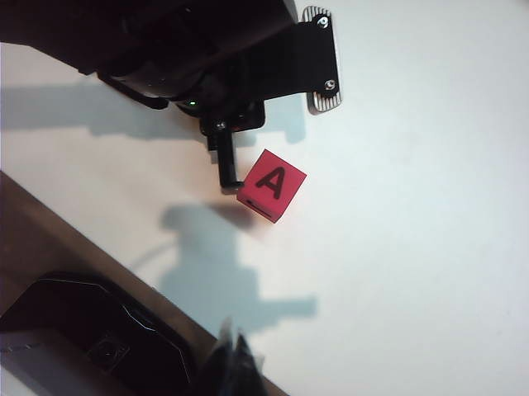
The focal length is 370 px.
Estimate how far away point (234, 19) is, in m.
0.17
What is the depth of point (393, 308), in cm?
40.9
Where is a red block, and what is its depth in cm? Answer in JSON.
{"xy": [273, 181], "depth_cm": 37.1}
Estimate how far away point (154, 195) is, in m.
0.40
